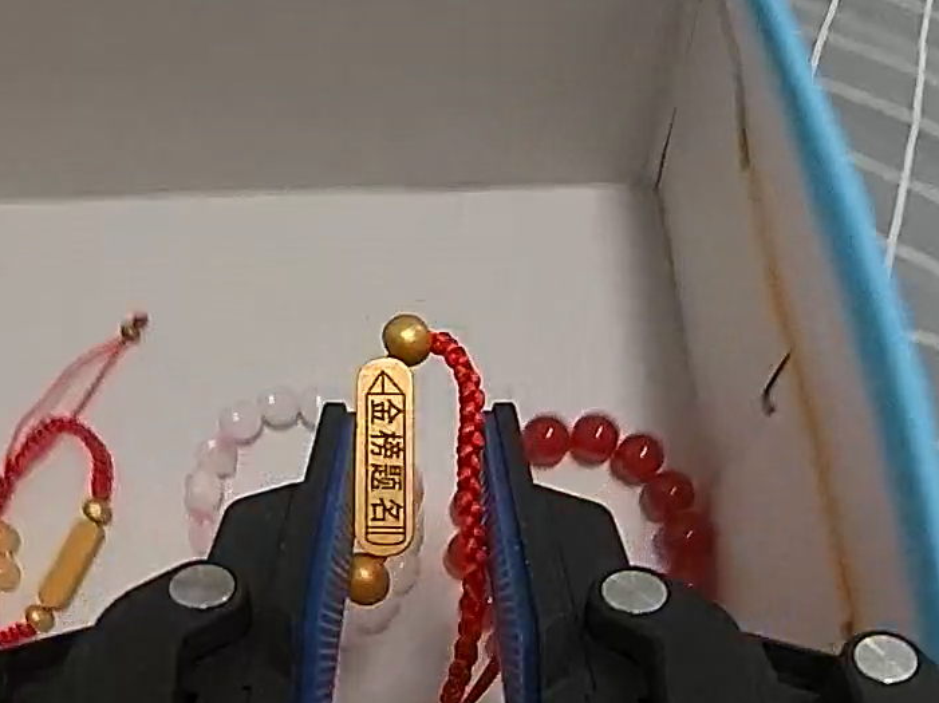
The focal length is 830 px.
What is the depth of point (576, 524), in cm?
9.0
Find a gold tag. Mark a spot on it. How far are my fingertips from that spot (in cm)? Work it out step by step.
Where the fingertips would meet: at (435, 457), depth ≈ 12.9 cm
Gold tag: at (386, 442), depth ≈ 11.7 cm
Ahead = object depth - fingertip depth = 11.7 - 12.9 = -1.2 cm
Right of the fingertips ≈ -0.7 cm
Down from the fingertips ≈ -0.6 cm
Distance = √(ahead² + right² + down²) = √((-1.2)² + (-0.7)² + (-0.6)²) = 1.5 cm
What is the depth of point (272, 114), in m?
0.255
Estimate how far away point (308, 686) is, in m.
0.067
